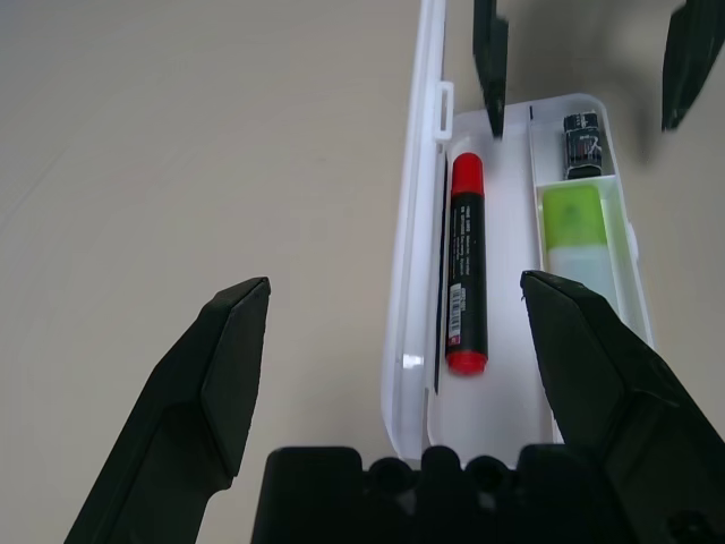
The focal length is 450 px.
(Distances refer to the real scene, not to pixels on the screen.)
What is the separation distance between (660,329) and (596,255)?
40 millimetres

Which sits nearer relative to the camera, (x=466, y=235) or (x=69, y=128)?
(x=466, y=235)

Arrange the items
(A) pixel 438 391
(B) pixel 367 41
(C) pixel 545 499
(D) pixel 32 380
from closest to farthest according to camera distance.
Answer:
(C) pixel 545 499
(A) pixel 438 391
(D) pixel 32 380
(B) pixel 367 41

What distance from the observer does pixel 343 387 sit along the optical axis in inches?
8.44

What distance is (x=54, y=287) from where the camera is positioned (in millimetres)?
323

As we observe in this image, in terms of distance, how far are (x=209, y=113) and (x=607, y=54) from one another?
0.998ft

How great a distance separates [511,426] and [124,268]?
26.9 cm

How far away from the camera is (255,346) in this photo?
11.1 cm

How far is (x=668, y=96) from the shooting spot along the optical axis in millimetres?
193

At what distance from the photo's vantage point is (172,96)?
0.420 metres

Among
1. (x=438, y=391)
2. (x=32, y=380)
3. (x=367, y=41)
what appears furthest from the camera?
(x=367, y=41)

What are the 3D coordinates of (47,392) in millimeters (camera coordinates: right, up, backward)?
(-192, -73, -271)

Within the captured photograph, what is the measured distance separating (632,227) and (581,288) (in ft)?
0.438

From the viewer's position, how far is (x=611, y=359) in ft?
0.277

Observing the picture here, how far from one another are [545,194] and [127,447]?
0.207m

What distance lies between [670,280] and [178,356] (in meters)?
0.200

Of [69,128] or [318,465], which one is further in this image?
[69,128]

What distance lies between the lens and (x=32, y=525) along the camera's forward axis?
227 mm

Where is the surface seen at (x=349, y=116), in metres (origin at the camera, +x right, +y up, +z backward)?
(-0.008, 0.114, -0.321)

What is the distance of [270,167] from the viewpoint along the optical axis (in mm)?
319

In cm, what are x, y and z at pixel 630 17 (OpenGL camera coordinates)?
(17.5, 16.6, -28.5)

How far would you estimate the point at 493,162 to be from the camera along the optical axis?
0.254 m

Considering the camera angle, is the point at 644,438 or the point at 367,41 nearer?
the point at 644,438
